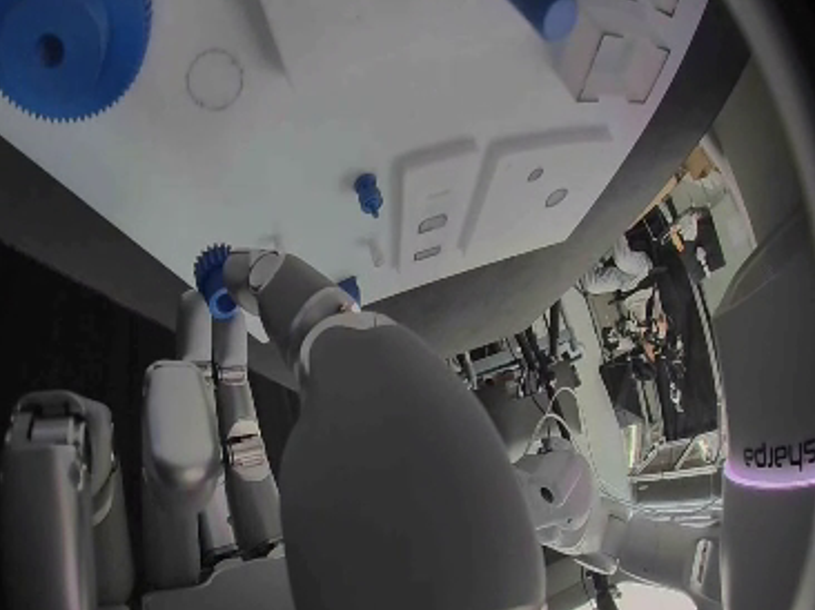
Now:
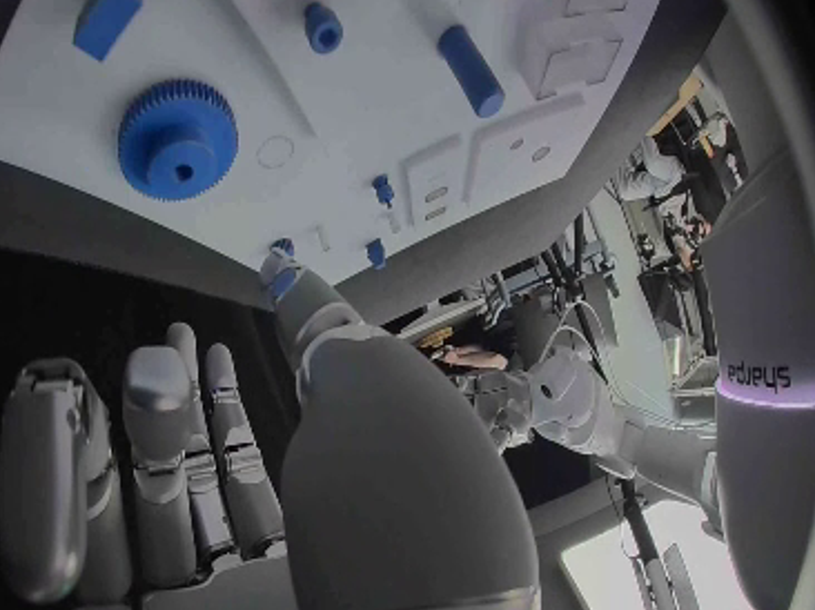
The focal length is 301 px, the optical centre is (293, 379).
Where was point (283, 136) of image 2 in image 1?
[231, 55]
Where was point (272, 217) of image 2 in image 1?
[208, 202]
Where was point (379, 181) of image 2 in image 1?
[365, 181]
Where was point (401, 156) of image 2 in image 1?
[399, 151]
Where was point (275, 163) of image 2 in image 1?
[215, 102]
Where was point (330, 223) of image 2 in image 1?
[293, 236]
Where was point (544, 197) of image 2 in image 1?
[539, 264]
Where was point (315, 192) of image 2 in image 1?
[273, 174]
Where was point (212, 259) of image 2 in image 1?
[128, 252]
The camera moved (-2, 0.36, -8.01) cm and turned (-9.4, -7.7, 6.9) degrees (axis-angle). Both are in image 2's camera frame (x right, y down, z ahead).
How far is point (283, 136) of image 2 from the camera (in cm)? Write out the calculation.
Match in image 1: (231, 55)
Lens distortion: too large to triangulate
Depth ≈ 15.5 cm
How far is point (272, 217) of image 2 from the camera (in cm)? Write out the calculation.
Match in image 1: (208, 202)
Lens distortion: too large to triangulate
Depth ≈ 22.4 cm
